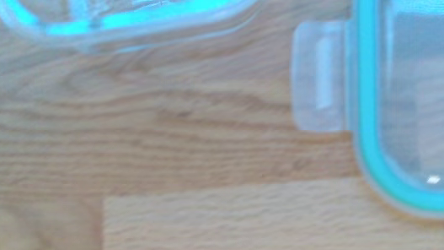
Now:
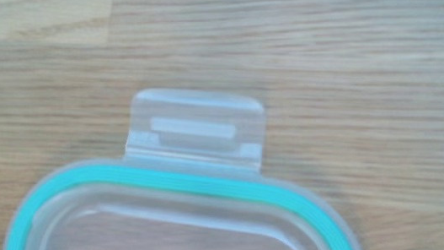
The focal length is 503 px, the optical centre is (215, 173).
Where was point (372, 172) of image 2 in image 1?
out of view
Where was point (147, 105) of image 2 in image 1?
out of view
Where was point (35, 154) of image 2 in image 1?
out of view
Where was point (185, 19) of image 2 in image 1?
out of view
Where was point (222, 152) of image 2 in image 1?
out of view
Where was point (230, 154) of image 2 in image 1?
out of view
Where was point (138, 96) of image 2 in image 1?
out of view
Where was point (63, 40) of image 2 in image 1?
out of view
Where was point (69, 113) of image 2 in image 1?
out of view
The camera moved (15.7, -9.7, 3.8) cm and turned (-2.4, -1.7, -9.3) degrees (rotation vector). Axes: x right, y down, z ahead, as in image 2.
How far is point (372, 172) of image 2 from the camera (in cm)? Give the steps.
In image 1: out of view, so can't triangulate
Depth by eye ≈ 17.1 cm
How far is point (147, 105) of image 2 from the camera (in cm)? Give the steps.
In image 1: out of view, so can't triangulate
Depth by eye ≈ 18.7 cm
